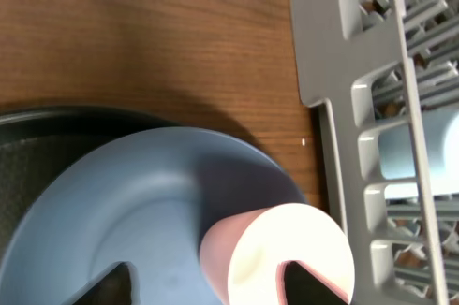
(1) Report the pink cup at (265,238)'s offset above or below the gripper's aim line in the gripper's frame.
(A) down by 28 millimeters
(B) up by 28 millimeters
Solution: A
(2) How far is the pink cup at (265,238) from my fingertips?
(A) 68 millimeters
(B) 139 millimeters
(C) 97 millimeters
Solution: A
